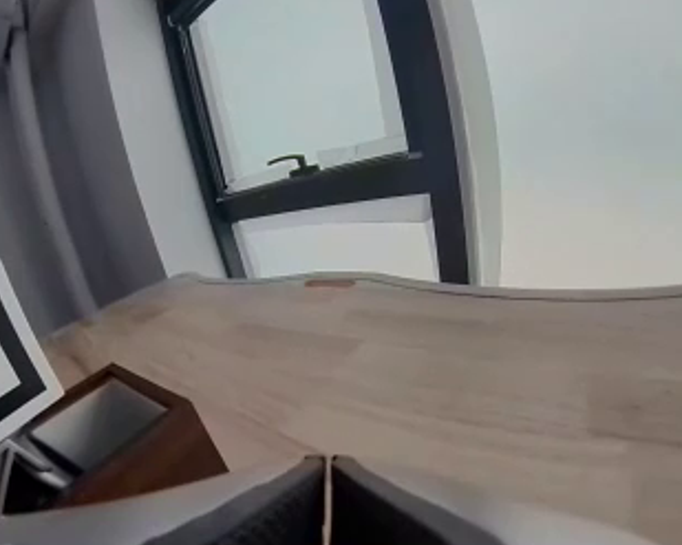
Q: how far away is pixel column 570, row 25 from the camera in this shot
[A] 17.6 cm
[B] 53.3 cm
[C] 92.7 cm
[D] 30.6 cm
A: B
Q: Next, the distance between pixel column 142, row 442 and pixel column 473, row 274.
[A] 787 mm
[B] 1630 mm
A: A
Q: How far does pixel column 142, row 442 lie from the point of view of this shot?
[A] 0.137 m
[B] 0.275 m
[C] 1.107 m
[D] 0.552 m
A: A
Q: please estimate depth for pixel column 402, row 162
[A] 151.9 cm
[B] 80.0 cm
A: B
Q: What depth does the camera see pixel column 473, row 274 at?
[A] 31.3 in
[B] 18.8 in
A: A
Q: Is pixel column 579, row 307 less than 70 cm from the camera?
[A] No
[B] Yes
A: B
